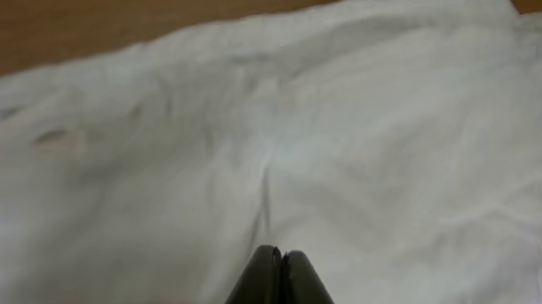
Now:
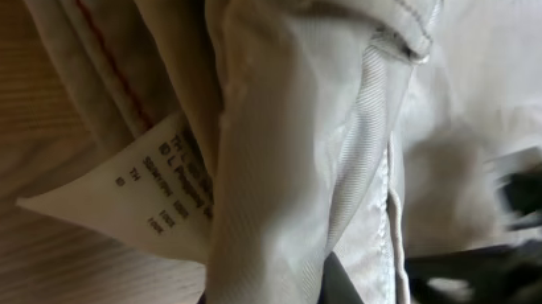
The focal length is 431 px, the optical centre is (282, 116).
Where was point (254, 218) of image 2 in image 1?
moved
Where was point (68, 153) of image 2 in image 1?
out of view
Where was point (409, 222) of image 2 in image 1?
out of view
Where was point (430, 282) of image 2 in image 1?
out of view
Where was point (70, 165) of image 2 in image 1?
out of view
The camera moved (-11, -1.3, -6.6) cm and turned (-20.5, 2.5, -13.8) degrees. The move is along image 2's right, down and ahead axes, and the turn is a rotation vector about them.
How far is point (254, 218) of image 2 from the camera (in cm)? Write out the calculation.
In image 1: it moved, so can't triangulate
Estimated depth ≈ 7.1 cm
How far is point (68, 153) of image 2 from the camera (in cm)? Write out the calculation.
In image 1: out of view, so can't triangulate
Estimated depth ≈ 24.7 cm
